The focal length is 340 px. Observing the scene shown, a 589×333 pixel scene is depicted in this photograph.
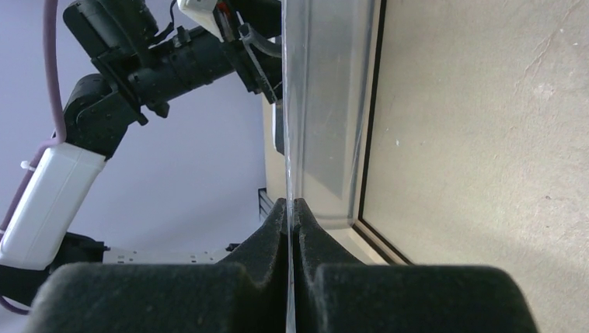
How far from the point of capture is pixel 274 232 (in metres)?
0.10

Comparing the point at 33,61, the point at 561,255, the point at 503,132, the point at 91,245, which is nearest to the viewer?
the point at 561,255

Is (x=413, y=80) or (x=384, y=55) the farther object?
(x=384, y=55)

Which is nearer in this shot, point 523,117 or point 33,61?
point 523,117

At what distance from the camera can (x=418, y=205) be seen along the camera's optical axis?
0.33 metres

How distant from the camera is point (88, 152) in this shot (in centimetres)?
35.3

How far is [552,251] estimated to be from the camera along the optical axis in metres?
0.22

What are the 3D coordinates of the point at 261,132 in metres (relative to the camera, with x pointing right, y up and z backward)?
(-0.082, 0.084, -0.838)

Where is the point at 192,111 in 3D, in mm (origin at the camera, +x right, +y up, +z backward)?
(-232, 125, -765)

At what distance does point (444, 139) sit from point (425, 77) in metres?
0.06

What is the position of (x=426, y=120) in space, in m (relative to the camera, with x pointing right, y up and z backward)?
(0.121, 0.042, -0.310)

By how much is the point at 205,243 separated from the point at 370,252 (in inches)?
22.54

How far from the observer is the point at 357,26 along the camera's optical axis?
1.176ft

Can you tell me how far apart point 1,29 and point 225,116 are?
1.420 feet

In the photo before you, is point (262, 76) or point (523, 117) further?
point (262, 76)

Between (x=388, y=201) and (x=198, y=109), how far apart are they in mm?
534

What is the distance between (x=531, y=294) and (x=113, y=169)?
762 millimetres

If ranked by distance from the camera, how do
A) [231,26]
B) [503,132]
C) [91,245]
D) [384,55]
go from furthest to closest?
[91,245]
[384,55]
[231,26]
[503,132]

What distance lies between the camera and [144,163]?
29.83 inches

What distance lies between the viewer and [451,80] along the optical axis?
27.7cm

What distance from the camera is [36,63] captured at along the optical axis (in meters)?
0.64

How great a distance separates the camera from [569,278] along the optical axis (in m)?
0.21

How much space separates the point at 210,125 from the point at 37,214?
46.1 centimetres
